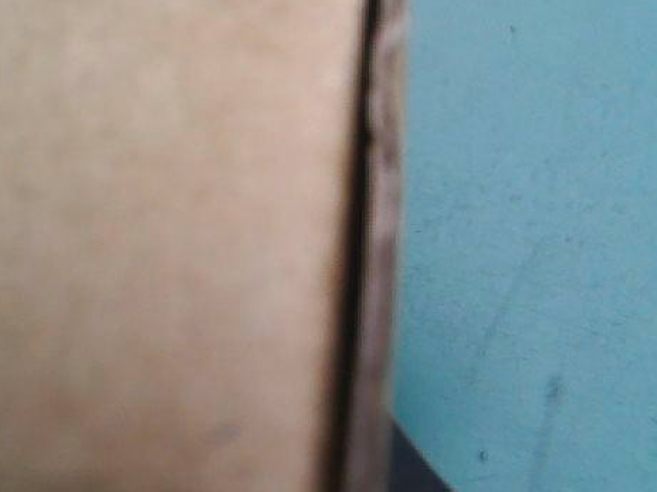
| measured distance the spot at [623, 409] to the spot at [647, 105] (metres) | 0.12 |
| the spot at [426, 393] ↔ the spot at [503, 81] distance (metres) | 0.13 |
| the spot at [503, 81] observed depth (metres) | 0.29 |
| the spot at [593, 397] ↔ the spot at [439, 132] distance (metres) | 0.12 |
| range to the spot at [647, 105] (metres) | 0.29 |
| lens-to-spot at [510, 10] distance (metres) | 0.29 |
| distance from camera to the spot at [593, 397] (metres) | 0.28 |
| the spot at [623, 409] observed depth (metres) | 0.28 |
